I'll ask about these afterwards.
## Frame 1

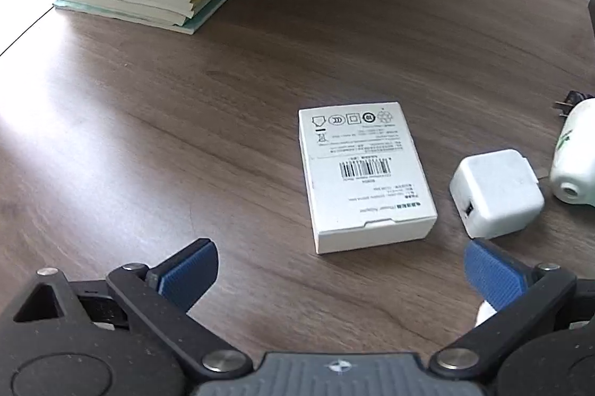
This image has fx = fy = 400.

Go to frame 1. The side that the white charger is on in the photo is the right.
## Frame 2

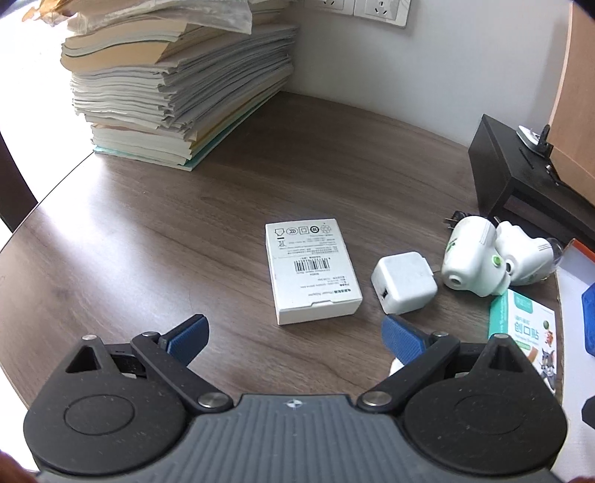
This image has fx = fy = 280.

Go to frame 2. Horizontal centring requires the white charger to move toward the left.
